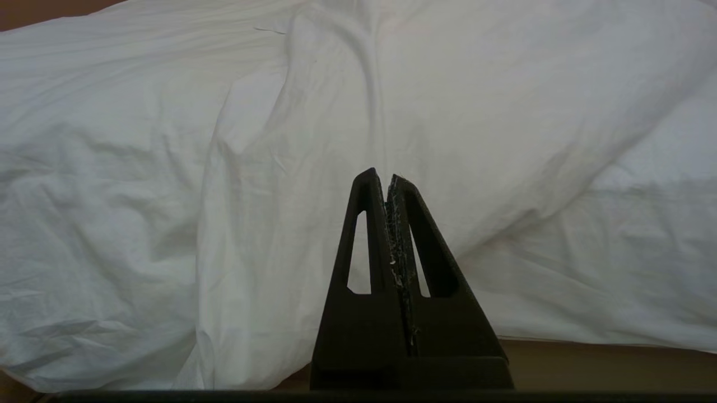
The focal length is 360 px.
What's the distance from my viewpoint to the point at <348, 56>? ~36.5 cm
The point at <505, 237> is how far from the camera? ~37.5 cm
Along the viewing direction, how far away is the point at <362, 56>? ~35.9 cm
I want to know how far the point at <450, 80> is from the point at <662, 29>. ~24.2 cm
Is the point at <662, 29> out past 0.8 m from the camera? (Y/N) N
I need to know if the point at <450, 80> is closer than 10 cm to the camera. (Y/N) N
